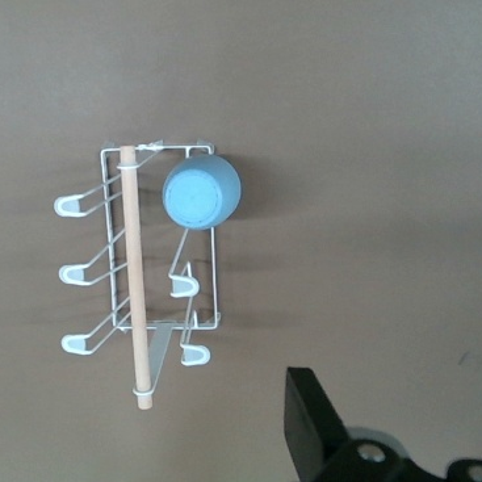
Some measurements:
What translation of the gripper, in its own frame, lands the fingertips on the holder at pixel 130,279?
0.9 in left; 1.2 in down; 11.6 in forward
